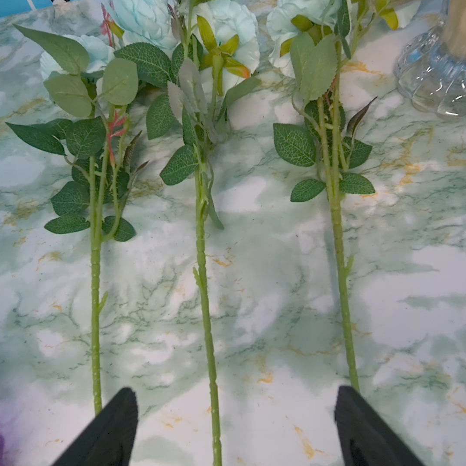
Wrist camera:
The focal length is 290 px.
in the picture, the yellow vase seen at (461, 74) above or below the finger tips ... above
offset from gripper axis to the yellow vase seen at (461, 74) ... right by 183 mm, then up by 93 mm
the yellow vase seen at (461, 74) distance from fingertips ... 287 mm
